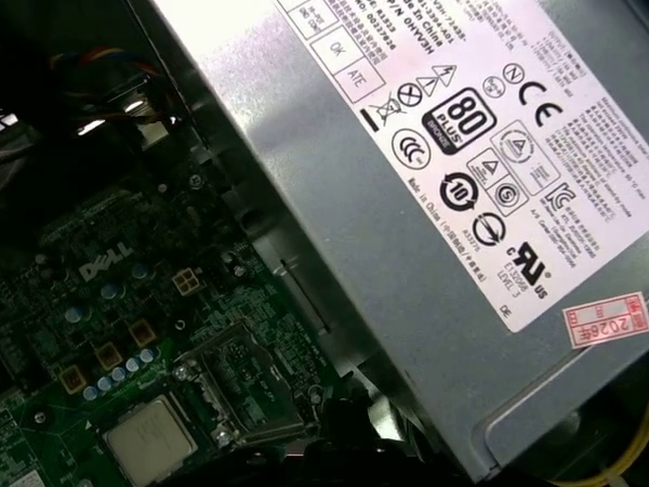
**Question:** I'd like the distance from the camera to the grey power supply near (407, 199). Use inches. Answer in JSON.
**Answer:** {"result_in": 2.9}

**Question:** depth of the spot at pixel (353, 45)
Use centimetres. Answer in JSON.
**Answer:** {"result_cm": 7.7}

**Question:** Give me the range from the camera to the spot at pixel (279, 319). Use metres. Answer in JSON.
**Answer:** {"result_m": 0.208}

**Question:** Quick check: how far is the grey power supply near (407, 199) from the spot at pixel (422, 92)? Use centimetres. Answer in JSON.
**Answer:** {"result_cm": 2.0}

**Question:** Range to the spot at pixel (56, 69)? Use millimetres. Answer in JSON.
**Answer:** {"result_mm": 139}

